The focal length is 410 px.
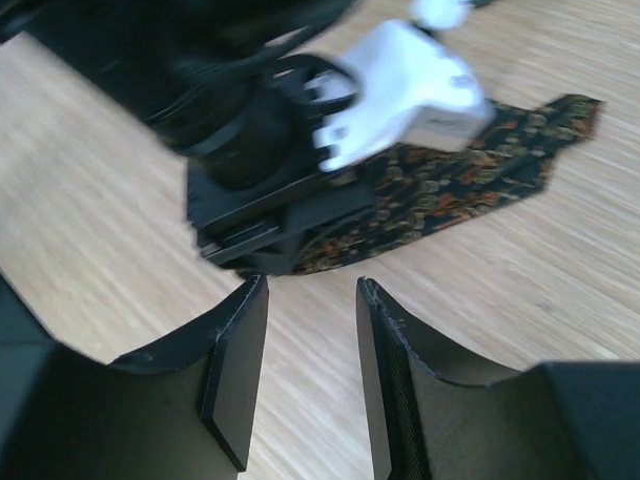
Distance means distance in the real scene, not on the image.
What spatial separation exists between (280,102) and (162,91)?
0.180ft

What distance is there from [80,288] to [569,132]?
39.5cm

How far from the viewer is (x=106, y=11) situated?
120 mm

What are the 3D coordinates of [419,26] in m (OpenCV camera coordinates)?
(0.044, -0.095, 0.182)

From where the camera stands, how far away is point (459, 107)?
16.9cm

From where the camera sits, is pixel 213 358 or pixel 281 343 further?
pixel 281 343

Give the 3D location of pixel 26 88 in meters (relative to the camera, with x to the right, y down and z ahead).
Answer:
(-0.328, -0.169, 0.453)

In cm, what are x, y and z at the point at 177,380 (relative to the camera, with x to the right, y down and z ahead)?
(-2.0, 2.0, 5.7)

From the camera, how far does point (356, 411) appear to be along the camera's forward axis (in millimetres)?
262

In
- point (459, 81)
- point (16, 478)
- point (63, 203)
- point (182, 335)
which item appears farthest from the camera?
point (63, 203)

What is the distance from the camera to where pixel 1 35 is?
107mm

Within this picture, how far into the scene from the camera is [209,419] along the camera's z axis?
73 mm

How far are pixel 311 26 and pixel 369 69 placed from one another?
6.1cm

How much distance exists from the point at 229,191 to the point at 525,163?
199 millimetres

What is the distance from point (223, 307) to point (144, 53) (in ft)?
0.29

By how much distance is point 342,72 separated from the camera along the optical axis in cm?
19.0

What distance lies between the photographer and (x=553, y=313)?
0.25m

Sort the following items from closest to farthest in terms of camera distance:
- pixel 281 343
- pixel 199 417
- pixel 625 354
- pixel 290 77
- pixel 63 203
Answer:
1. pixel 199 417
2. pixel 290 77
3. pixel 625 354
4. pixel 281 343
5. pixel 63 203

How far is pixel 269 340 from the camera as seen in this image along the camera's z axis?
11.48 inches

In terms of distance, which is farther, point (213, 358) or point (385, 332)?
point (385, 332)

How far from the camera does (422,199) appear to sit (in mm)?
283

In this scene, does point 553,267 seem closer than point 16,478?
No

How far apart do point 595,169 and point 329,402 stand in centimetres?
23.2
